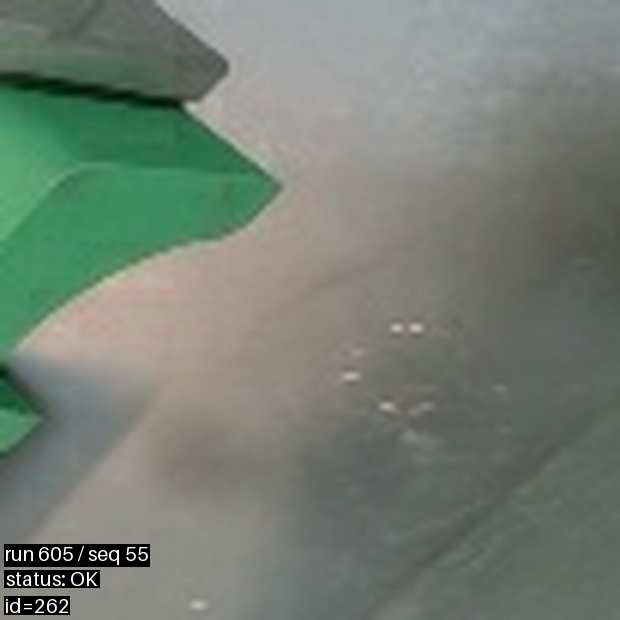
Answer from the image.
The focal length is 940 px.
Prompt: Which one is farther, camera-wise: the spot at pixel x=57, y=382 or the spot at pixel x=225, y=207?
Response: spot at pixel x=57, y=382

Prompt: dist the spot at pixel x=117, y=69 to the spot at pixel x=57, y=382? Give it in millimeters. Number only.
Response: 239

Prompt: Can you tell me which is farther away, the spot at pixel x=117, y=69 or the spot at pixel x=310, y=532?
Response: spot at pixel x=310, y=532

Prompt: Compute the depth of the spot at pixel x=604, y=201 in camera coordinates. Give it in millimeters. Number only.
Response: 263

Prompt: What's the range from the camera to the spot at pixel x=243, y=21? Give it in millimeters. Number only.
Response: 304

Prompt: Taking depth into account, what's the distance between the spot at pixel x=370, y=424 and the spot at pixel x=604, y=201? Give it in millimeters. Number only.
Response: 86

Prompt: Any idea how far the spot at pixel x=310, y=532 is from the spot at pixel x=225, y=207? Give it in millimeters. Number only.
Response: 197

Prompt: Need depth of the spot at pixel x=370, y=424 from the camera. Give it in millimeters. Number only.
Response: 296

